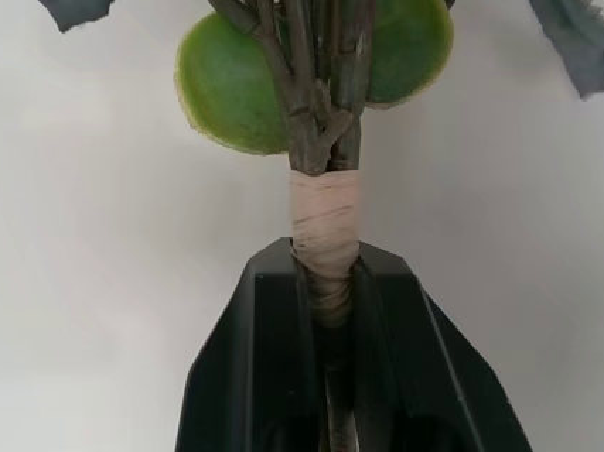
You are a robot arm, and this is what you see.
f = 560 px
The distance from the camera to pixel (331, 266) is 86 millimeters.
The distance separating pixel (313, 134) and pixel (331, 266) is roughly 20 millimeters.
Pixel (313, 201) is at a depth of 86 millimeters.
In the comparison between pixel (285, 103) and pixel (119, 335), the closer to the camera is pixel (285, 103).
Measured from the camera, pixel (361, 72) is 86 millimeters away.
The Euclidean distance from pixel (285, 103) to pixel (361, 72) measures 13 millimeters.
Taking depth into account, pixel (313, 201) and pixel (119, 335) are 71 millimeters apart.
